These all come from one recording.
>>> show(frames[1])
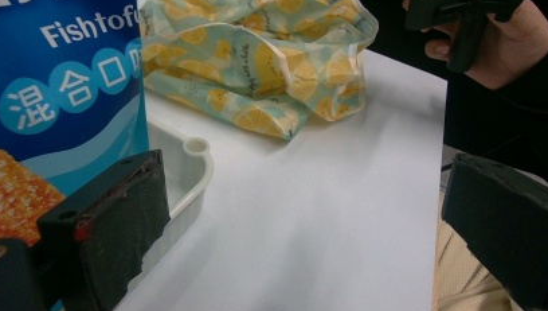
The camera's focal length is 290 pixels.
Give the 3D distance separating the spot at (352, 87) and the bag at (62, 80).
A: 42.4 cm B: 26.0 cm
B: 26.0 cm
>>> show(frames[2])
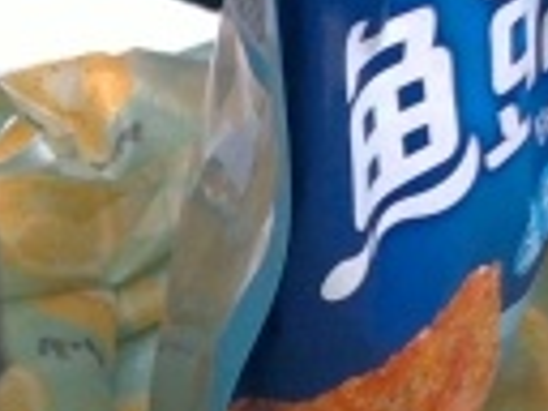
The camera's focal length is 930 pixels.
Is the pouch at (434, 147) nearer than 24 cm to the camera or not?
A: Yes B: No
A: Yes
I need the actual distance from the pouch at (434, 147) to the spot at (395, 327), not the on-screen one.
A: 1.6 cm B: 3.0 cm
B: 3.0 cm
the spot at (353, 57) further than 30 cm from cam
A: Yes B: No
B: No
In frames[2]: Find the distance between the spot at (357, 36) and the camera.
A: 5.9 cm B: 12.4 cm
B: 12.4 cm
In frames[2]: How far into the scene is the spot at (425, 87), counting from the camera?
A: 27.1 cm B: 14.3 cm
B: 14.3 cm
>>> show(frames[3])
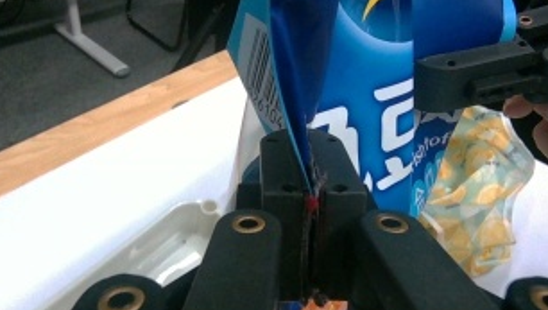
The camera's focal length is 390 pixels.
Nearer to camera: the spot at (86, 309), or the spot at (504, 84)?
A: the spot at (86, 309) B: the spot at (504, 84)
A: the spot at (86, 309)
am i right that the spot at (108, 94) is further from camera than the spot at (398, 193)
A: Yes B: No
A: Yes
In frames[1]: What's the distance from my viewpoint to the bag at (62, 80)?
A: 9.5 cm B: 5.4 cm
A: 9.5 cm
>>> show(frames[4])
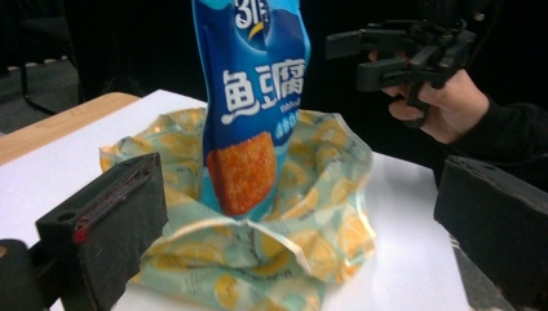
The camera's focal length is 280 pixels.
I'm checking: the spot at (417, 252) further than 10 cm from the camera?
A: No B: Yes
B: Yes
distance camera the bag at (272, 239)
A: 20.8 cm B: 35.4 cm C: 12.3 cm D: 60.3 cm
A: 20.8 cm
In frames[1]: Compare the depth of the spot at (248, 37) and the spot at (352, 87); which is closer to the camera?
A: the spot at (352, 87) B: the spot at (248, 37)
B: the spot at (248, 37)
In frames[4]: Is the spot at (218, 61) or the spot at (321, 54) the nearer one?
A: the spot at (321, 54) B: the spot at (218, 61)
B: the spot at (218, 61)
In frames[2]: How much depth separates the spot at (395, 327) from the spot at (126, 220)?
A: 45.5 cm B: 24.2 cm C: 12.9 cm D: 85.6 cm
C: 12.9 cm
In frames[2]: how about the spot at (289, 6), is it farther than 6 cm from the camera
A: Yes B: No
A: Yes
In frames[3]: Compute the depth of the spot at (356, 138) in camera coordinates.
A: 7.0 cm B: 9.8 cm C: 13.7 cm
C: 13.7 cm
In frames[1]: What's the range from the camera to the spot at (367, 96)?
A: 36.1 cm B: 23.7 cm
A: 36.1 cm
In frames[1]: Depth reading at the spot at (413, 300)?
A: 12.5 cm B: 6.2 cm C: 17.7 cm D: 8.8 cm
C: 17.7 cm
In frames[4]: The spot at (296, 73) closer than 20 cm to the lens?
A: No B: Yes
A: No
